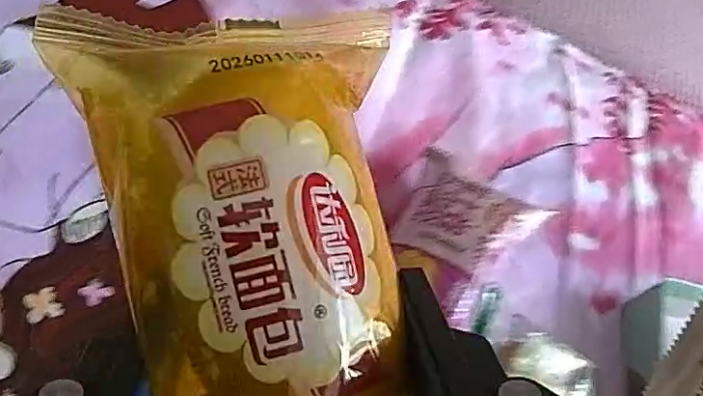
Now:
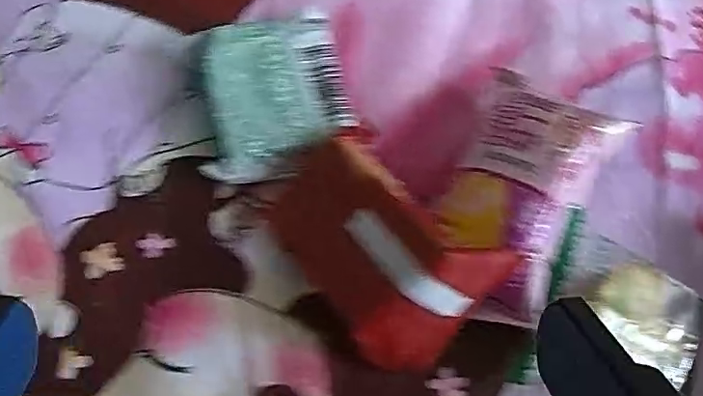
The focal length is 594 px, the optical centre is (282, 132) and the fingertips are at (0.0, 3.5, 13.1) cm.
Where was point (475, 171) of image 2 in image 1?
[407, 248]
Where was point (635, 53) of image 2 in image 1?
[550, 138]
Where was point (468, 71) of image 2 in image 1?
[397, 144]
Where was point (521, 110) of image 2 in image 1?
[454, 195]
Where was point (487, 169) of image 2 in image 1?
[418, 247]
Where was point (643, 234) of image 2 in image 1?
[546, 308]
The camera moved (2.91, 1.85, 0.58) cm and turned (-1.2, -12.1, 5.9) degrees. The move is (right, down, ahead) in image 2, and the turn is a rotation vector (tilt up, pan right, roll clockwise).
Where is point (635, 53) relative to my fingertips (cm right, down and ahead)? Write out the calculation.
Same point in image 1: (550, 138)
Lens distortion: too large to triangulate
Depth by eye ≈ 26.3 cm
Right of the camera ≈ 18.0 cm
Down from the camera ≈ -4.0 cm
Offset = (right, down, depth) − fingertips = (18.0, -4.0, 26.3) − (0.0, 3.5, 13.1) = (18.0, -7.5, 13.2) cm
Between the fingers? no
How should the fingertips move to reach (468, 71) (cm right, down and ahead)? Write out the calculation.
Same point in image 1: (397, 144)
Lens distortion: too large to triangulate
Depth by eye ≈ 25.9 cm
Right of the camera ≈ 8.4 cm
Down from the camera ≈ -2.7 cm
Offset = (right, down, depth) − fingertips = (8.4, -2.7, 25.9) − (0.0, 3.5, 13.1) = (8.4, -6.2, 12.8) cm
Between the fingers? no
